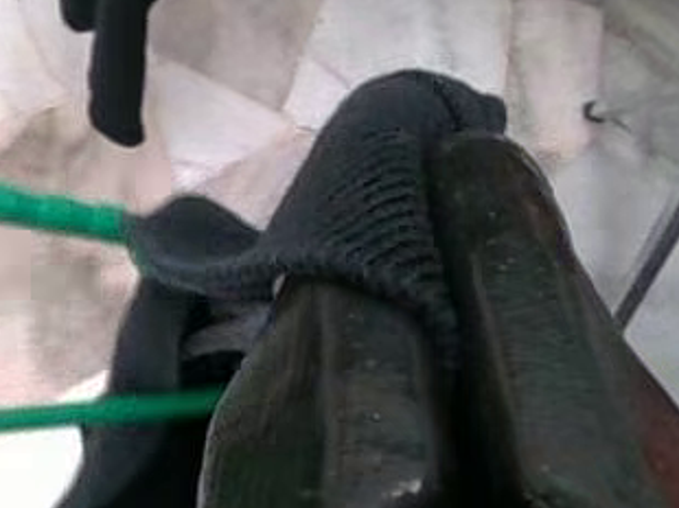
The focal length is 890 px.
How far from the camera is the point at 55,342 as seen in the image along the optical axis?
2.868 feet

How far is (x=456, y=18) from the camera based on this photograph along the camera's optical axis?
1.218 metres

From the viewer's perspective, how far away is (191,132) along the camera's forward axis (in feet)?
3.375

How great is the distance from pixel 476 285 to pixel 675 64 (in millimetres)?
1324

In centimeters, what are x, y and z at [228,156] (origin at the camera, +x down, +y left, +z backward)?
(-11.3, 12.9, -102.5)

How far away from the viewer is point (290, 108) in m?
1.078

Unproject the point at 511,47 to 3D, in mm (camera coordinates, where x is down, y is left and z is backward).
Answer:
(-279, -230, -1218)

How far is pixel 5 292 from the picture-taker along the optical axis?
0.885 metres

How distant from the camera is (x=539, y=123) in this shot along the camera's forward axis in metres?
1.163

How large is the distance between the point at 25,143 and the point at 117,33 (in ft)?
0.954

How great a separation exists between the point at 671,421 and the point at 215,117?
39.77 inches

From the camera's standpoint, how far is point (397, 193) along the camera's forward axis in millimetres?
74

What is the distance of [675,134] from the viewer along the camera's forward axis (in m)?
1.212

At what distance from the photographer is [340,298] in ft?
0.214

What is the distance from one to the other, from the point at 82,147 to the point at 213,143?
15.0cm

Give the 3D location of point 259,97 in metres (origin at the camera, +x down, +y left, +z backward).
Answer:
(-0.189, 0.097, -1.074)
